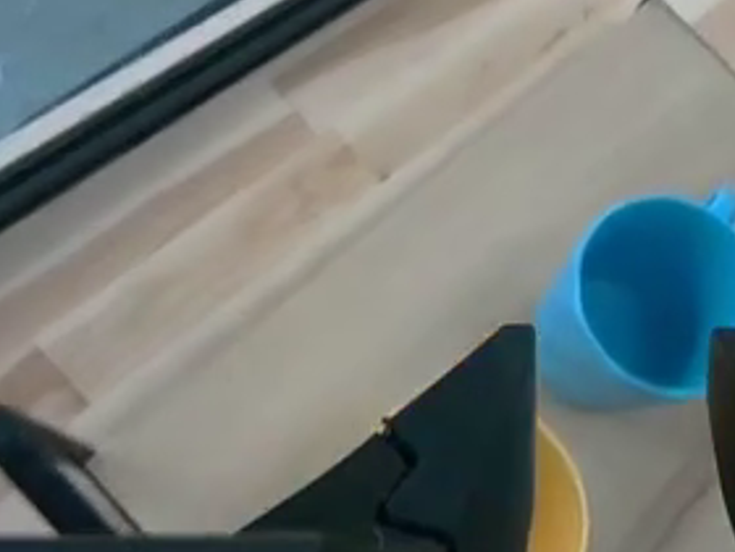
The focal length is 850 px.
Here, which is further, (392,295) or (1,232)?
(1,232)

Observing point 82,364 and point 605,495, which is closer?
point 605,495

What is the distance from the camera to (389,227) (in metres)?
0.439

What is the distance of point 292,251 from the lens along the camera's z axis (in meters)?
0.478

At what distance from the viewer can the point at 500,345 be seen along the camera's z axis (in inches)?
3.85

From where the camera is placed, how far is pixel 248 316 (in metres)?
0.463

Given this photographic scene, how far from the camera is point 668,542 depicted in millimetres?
447

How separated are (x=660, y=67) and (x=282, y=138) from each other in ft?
0.743

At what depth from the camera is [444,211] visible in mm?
444

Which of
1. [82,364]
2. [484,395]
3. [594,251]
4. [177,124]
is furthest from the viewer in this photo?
[177,124]

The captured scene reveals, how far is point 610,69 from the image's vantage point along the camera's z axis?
1.574 feet

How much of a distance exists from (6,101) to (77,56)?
120 millimetres

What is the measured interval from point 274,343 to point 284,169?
0.383 ft

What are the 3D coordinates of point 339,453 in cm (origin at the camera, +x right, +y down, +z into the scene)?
(-1.0, 8.0, 40.4)

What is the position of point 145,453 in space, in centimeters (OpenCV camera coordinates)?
(-9.2, 7.5, 39.7)

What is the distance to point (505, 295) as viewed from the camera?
43.3 centimetres

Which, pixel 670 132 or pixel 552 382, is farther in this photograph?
pixel 670 132

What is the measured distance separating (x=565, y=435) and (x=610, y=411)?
2.7 cm

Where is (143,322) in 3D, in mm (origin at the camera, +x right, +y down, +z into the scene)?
(-109, 22, 460)

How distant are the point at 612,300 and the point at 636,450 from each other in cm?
7.6

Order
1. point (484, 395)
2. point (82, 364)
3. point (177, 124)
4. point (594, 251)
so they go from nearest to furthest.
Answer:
point (484, 395), point (594, 251), point (82, 364), point (177, 124)

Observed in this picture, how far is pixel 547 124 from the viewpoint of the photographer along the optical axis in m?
0.465

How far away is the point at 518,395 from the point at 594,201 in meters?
0.388
